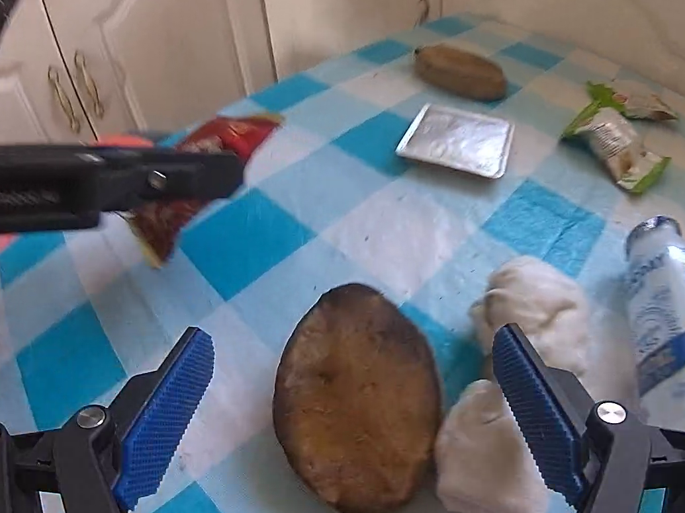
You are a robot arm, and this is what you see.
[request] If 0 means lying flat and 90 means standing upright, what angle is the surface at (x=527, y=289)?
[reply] 7 deg.
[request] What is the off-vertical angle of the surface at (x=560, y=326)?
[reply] 76 deg.
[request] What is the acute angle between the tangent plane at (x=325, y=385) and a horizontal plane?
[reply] 10 deg.
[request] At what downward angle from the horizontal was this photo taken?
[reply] 50 deg.
